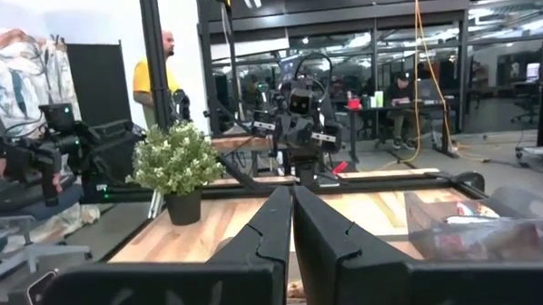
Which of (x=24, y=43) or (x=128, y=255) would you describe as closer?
(x=128, y=255)

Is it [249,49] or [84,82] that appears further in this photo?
[249,49]

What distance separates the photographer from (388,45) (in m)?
4.51

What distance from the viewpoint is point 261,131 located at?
2.034 ft

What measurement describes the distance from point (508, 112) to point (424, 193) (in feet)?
17.49

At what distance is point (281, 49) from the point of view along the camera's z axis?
4.68 m

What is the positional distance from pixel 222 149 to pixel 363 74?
11.499ft

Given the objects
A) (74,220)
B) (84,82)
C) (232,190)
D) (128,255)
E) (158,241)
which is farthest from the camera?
(84,82)

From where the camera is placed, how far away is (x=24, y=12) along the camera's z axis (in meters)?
2.53

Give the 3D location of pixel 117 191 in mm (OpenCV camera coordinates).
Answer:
(-435, 112, 827)

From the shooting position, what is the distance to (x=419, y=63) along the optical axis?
4545mm

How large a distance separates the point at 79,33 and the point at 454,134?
5396mm

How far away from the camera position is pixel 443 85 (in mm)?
4597

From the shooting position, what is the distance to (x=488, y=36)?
4.42 metres

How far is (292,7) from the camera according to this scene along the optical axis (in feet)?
14.84

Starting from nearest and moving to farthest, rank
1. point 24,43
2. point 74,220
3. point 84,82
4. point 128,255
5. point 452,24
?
1. point 128,255
2. point 24,43
3. point 74,220
4. point 84,82
5. point 452,24

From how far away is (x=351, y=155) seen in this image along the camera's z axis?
4.61 m

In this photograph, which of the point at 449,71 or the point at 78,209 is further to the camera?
the point at 449,71

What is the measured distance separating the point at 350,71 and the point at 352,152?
1.26m

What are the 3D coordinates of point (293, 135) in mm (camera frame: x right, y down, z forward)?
(43, -33, 575)

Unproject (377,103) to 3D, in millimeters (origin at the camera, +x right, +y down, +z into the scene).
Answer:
(1531, -704, 4288)

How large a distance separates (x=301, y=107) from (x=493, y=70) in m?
5.28

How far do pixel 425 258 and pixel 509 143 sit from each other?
17.346 feet
